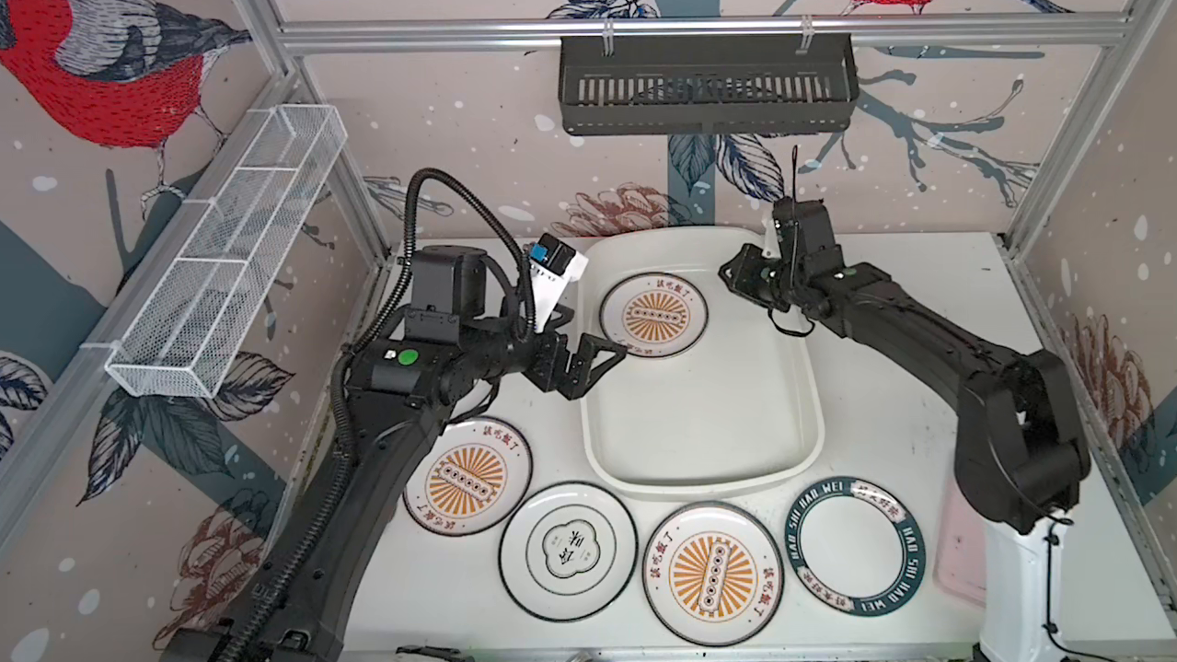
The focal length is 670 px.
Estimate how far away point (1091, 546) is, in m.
0.884
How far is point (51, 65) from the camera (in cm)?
63.1
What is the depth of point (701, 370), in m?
1.061
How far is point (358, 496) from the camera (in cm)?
46.0
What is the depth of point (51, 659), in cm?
60.4
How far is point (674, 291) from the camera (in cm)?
113.8
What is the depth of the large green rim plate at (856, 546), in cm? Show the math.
Actual span ≈ 17.9 cm
Opposite edges: (786, 546), (925, 546)
Span in pixels = 925 - 786 = 139 px
Distance from the camera = focal length * actual span / span in pixels = 670 * 17.9 / 139 = 86.3 cm
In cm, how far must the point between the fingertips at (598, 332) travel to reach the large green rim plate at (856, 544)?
44.5
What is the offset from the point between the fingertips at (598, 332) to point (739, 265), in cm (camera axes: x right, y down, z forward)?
17.2, -8.2, 10.8
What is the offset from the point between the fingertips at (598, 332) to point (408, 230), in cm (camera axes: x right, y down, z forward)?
-14.8, -9.7, -17.7
